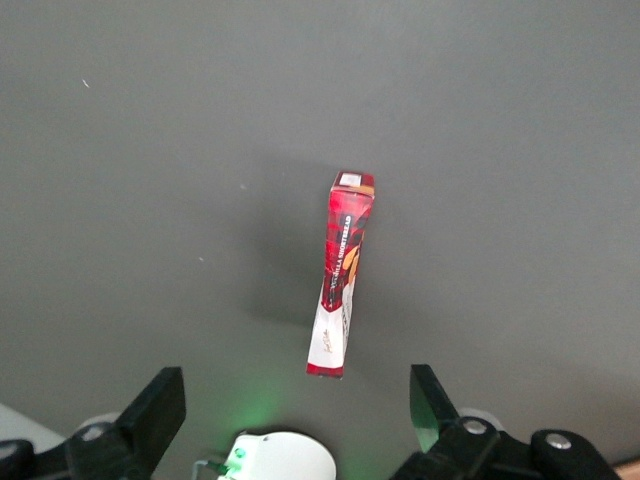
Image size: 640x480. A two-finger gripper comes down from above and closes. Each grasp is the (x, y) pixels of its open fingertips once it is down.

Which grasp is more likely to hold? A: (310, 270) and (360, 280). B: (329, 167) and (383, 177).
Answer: A

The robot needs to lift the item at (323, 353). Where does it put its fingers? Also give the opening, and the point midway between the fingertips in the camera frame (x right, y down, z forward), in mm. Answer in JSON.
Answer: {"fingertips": [[313, 278], [353, 285]], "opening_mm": 43, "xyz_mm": [11, 39, 411]}

